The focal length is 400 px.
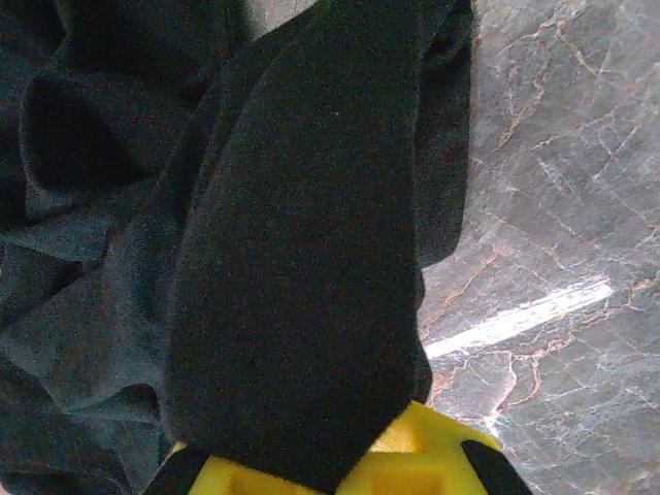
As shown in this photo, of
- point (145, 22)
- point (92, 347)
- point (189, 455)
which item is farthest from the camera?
point (92, 347)

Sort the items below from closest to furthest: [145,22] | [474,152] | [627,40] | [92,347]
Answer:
[627,40] → [474,152] → [145,22] → [92,347]

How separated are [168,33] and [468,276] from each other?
0.149 m

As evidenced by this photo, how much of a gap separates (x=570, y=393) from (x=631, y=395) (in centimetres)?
1.9

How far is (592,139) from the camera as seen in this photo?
0.119 metres

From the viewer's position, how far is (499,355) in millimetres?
159

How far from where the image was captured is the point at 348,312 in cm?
6.5

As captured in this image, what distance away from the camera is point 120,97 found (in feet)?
0.484

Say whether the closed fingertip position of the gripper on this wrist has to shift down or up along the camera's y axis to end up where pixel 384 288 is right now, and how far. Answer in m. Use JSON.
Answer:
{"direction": "up", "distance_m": 0.028}

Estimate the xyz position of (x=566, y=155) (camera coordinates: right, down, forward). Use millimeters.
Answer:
(72, -27, 123)

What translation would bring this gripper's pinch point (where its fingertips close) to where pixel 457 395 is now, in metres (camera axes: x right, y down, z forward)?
(0.053, 0.031, 0.082)

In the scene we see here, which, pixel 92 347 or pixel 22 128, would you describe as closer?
pixel 22 128

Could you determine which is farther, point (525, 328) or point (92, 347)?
point (92, 347)

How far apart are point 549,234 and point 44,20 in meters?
0.218

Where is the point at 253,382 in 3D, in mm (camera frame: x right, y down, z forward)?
(-13, 22, 63)

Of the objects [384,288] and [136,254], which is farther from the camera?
[136,254]

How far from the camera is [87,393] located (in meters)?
0.230

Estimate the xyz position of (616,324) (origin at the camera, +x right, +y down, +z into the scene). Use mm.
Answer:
(96, 27, 136)

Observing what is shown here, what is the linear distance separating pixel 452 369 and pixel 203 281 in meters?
0.133

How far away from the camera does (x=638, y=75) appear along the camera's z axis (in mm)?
109

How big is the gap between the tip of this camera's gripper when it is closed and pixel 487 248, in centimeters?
8.3

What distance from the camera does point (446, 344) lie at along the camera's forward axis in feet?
0.552

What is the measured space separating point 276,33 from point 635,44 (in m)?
0.105

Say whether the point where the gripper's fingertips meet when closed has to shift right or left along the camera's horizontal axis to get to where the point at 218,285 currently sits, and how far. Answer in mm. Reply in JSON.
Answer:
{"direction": "left", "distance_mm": 21}

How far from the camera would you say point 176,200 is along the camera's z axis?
0.142 meters

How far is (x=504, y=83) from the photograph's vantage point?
12.3cm
